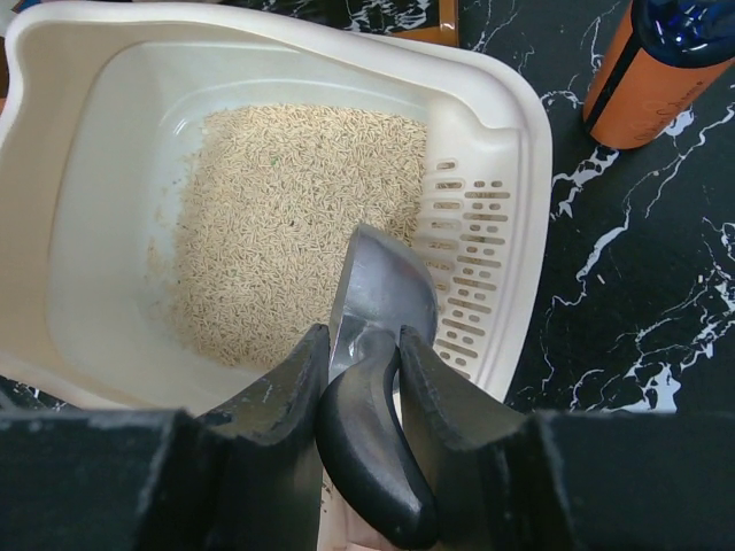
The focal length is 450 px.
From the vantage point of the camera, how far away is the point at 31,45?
26.9 cm

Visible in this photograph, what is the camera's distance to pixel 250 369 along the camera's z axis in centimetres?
38.9

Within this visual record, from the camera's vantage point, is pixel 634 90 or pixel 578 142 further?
pixel 578 142

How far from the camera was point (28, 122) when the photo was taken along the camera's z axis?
29.2 centimetres

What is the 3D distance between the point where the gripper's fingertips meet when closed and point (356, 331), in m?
0.006

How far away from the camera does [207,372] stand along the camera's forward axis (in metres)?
0.392

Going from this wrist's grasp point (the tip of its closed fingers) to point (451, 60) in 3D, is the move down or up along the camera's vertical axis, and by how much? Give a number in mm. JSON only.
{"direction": "up", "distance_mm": 148}

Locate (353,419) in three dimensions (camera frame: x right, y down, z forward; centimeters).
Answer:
(-0.4, 3.0, 9.6)

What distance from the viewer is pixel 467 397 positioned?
0.286ft

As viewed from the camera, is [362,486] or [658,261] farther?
[658,261]

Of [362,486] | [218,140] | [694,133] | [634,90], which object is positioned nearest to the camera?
[362,486]

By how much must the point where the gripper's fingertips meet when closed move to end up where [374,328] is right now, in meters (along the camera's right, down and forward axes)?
(0.003, -0.003, 0.008)

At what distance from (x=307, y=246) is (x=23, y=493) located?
13.16 inches

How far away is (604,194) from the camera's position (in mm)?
326

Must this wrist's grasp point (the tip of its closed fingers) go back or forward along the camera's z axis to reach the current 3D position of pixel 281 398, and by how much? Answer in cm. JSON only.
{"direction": "back", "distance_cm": 6.3}

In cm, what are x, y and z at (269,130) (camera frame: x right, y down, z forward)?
(-8.8, -12.9, 38.5)

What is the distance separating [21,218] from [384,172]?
0.259m

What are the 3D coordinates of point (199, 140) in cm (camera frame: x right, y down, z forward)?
(-15.9, -12.9, 41.2)

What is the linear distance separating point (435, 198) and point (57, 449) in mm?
257

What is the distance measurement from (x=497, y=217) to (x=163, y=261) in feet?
1.018

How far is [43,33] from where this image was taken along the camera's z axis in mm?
268

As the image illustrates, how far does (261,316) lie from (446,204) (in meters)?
0.188

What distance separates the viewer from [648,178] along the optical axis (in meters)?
0.319

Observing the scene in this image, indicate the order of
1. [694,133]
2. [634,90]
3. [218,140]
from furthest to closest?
[218,140] → [694,133] → [634,90]

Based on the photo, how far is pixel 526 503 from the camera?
0.131 ft

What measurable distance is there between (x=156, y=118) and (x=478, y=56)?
0.958 feet
